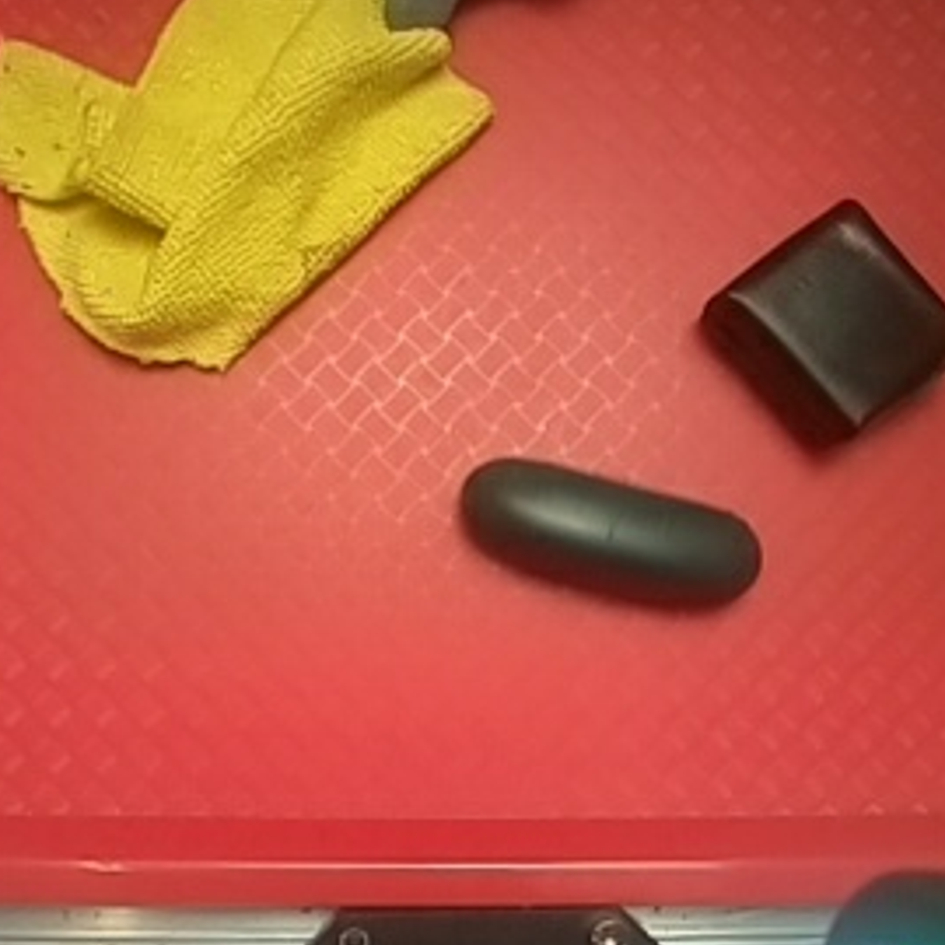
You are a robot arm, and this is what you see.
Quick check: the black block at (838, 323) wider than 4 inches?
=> No
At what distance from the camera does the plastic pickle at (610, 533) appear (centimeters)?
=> Maybe 28 centimeters.
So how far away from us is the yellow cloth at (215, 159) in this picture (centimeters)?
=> Approximately 29 centimeters.
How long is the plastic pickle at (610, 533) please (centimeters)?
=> Maybe 8 centimeters.
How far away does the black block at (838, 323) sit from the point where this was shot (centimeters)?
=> I'd say 28 centimeters.
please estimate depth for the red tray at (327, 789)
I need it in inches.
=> Around 12 inches.
